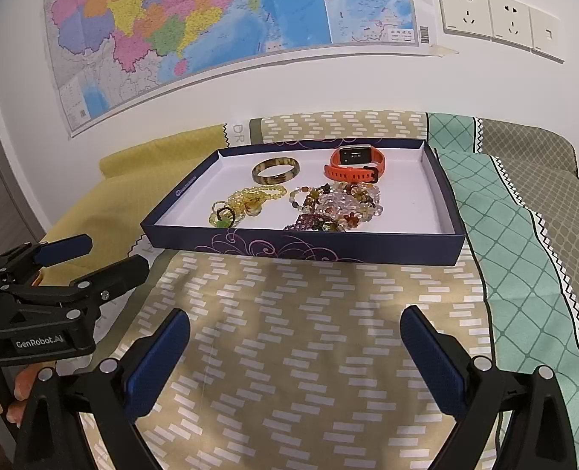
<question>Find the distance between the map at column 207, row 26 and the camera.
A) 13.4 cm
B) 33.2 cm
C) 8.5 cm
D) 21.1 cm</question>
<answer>B) 33.2 cm</answer>
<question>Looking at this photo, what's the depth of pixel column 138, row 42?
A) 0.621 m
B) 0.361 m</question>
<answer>B) 0.361 m</answer>
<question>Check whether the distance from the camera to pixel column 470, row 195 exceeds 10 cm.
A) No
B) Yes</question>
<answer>B) Yes</answer>
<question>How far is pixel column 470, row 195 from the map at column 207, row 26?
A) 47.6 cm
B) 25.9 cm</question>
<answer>A) 47.6 cm</answer>
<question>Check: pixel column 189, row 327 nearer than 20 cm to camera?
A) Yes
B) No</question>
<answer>A) Yes</answer>
